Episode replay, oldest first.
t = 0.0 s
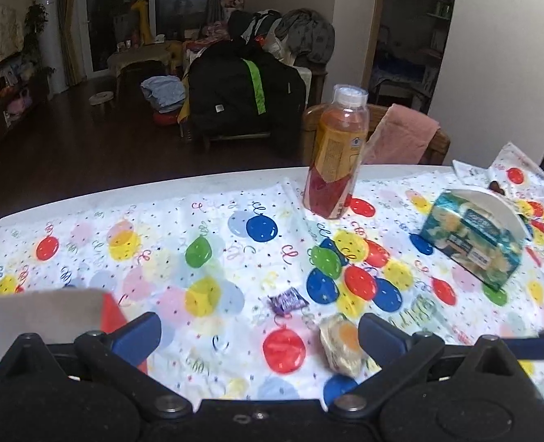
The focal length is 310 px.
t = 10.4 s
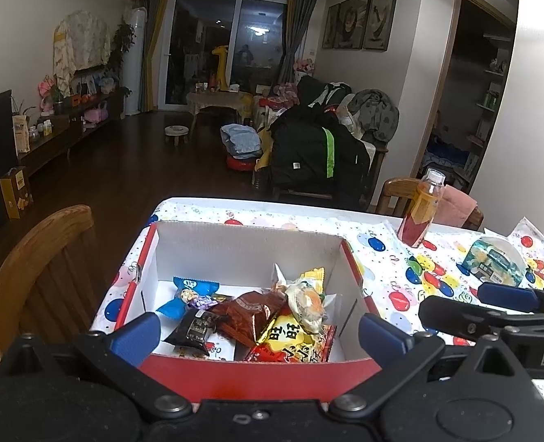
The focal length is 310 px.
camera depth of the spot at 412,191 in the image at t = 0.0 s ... 52.4cm.
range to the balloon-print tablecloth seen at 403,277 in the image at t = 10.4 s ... 56.9cm.
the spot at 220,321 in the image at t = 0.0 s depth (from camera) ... 30.4cm.
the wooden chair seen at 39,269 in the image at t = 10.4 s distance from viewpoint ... 44.8cm.
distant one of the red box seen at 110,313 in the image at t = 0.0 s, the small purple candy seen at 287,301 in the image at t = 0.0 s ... The small purple candy.
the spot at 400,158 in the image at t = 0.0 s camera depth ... 81.3cm.
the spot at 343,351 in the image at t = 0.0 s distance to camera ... 25.8cm.
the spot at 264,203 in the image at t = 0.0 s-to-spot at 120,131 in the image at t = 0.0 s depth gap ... 179.3cm.
